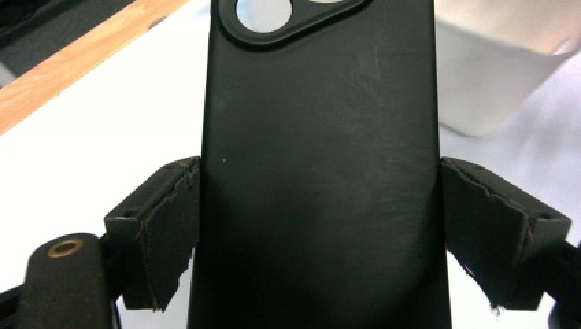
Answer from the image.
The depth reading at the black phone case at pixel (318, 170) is 8.9 cm.
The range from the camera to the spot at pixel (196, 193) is 8.7 cm.
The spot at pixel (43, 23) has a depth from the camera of 141.7 cm.
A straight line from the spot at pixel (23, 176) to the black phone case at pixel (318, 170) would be 29.9 cm long.
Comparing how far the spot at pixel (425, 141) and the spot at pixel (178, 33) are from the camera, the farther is the spot at pixel (178, 33).
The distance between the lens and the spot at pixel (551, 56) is 16.8 cm.
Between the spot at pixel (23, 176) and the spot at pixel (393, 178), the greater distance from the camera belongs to the spot at pixel (23, 176).
